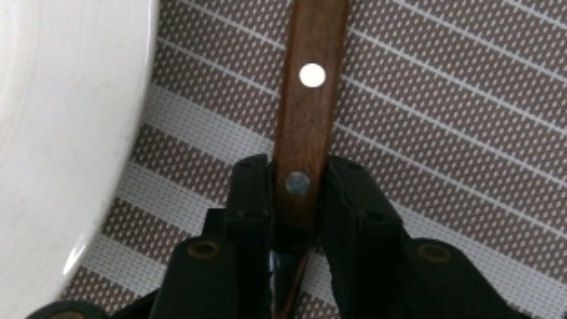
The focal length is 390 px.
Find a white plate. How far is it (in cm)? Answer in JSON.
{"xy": [15, 19], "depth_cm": 10.3}
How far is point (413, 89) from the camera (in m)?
0.112
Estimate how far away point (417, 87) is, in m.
0.112
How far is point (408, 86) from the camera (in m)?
0.112
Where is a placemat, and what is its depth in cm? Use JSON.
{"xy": [488, 125], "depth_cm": 11.1}
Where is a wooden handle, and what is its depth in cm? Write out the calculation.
Pixel: (323, 22)
Opposite edges: (286, 81), (338, 88)
Apparent size = sqrt((338 - 286)**2 + (88 - 81)**2) = 52 px
Actual size ~ 1.2 cm
Distance = focal length * actual size / apparent size = 390 * 1.2 / 52 = 9.0 cm
